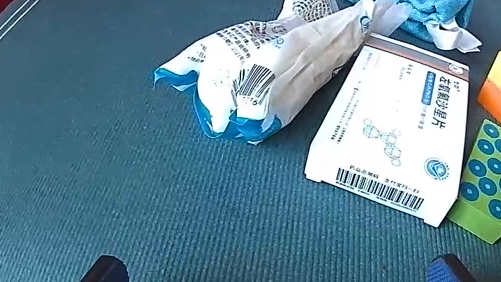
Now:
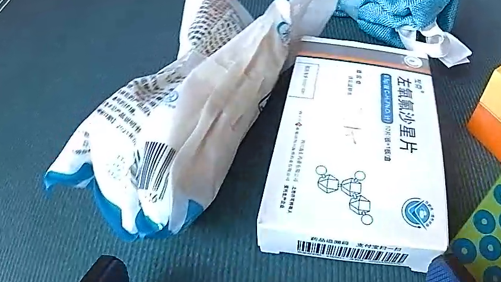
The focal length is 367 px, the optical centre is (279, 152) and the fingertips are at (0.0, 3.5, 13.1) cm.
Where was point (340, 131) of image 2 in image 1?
[388, 101]
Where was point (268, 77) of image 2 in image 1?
[345, 52]
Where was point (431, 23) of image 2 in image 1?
[450, 19]
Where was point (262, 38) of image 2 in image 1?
[347, 23]
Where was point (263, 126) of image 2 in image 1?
[331, 86]
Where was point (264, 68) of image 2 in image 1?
[345, 44]
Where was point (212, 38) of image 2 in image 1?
[310, 11]
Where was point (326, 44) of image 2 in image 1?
[389, 42]
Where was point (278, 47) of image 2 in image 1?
[357, 33]
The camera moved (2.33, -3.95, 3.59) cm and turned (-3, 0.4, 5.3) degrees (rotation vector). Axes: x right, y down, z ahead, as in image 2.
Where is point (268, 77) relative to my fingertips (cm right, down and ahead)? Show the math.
In image 1: (345, 52)
Lens distortion: too large to triangulate
Depth by eye ≈ 14.0 cm
Right of the camera = (x - centre x) × depth / focal length = (268 - 279) × 14.0 / 367 = -0.4 cm
Down from the camera = (y - centre y) × depth / focal length = (77 - 152) × 14.0 / 367 = -2.9 cm
From the fingertips = (right, down, depth) - fingertips = (-0.4, -2.9, 14.0) - (0.0, 3.5, 13.1) = (-0.4, -6.4, 0.9) cm
Would the fingertips close on that exact spot? no
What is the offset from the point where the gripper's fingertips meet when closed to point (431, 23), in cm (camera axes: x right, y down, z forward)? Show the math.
In image 1: (450, 19)
Lens distortion: too large to triangulate
Depth by eye ≈ 15.8 cm
Right of the camera ≈ 7.3 cm
Down from the camera ≈ -6.2 cm
From the fingertips = (right, down, depth) - fingertips = (7.3, -6.2, 15.8) - (0.0, 3.5, 13.1) = (7.3, -9.7, 2.7) cm
Would the fingertips close on that exact spot? no
